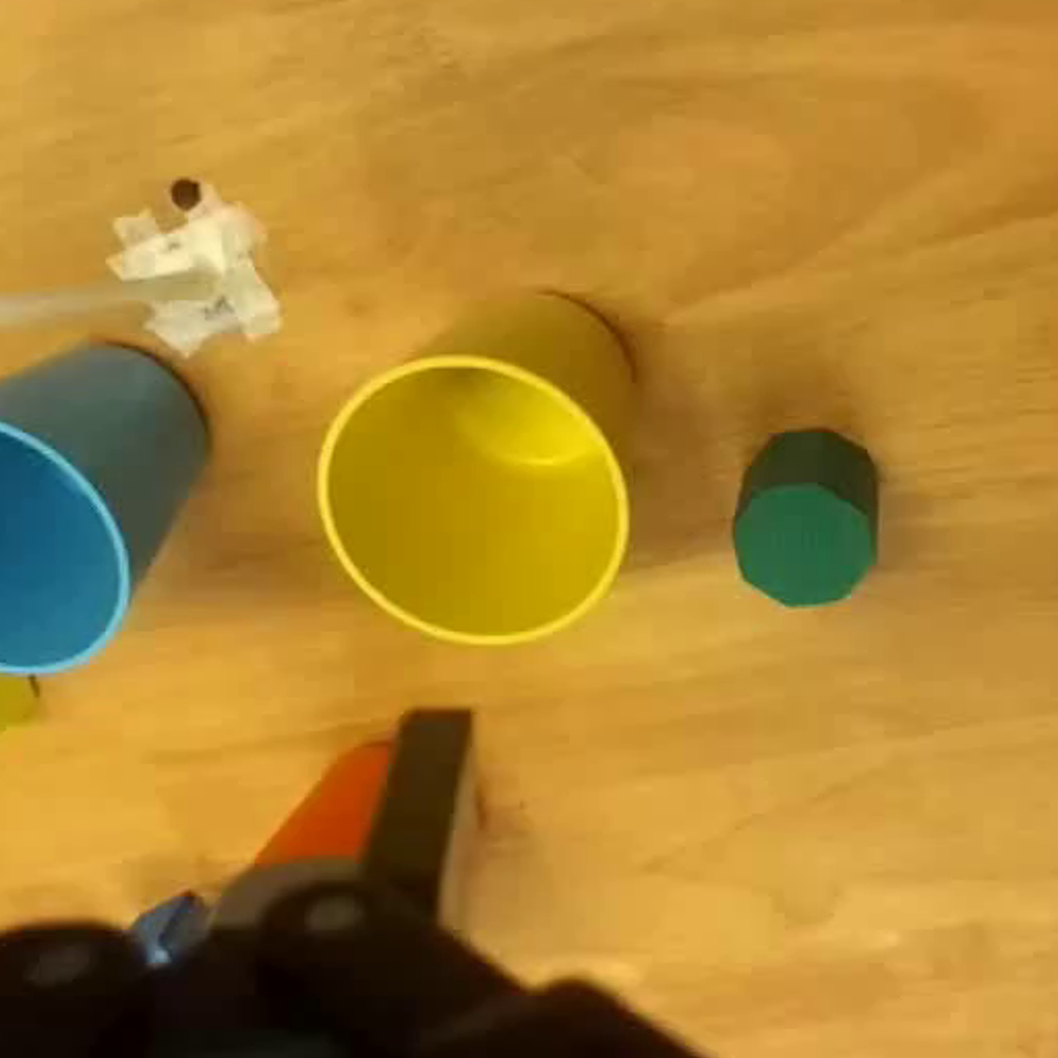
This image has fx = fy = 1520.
On a mirror-reversed display of this view, which side of the smooth yellow cup near <471, 454> would the light blue cup near <19, 491> show up on, right or left? right
If the photo is flipped horizontally, on which side of the light blue cup near <19, 491> would the smooth yellow cup near <471, 454> appear: right or left? left
Which would need a smaller patch of clear table to be put down, the light blue cup near <19, 491> or the green block near <810, 481>? the green block
Suppose the green block near <810, 481> exactly fills one box and the light blue cup near <19, 491> exactly fills another. Which box holds the green block near <810, 481>, the bigger box or the smaller box? the smaller box
